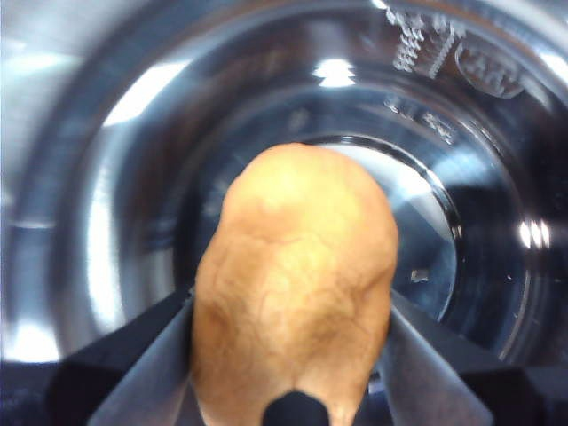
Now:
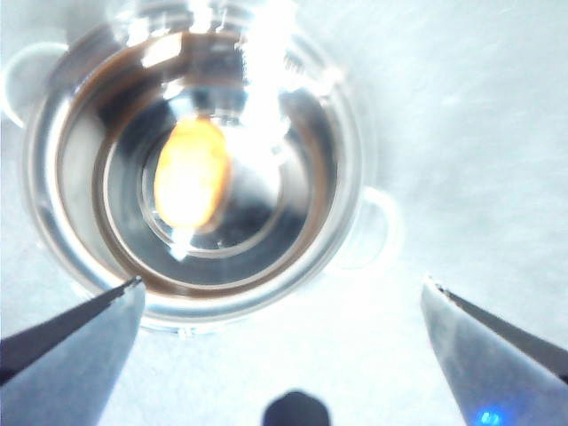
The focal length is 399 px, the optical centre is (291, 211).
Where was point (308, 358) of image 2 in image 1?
out of view
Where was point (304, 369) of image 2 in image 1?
out of view
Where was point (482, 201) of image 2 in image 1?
out of view
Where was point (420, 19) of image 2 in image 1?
out of view
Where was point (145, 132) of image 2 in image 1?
[211, 189]
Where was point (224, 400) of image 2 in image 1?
out of view
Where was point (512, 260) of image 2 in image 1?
out of view
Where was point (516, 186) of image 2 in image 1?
out of view
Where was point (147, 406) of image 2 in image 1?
out of view
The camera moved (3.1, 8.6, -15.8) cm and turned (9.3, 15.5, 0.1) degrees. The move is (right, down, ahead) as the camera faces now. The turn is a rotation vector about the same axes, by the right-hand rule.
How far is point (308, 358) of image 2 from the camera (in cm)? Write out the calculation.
Same point in image 1: out of view, so can't triangulate
Estimated depth ≈ 39.4 cm
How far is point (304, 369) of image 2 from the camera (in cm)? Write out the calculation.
Same point in image 1: out of view, so can't triangulate
Estimated depth ≈ 39.2 cm
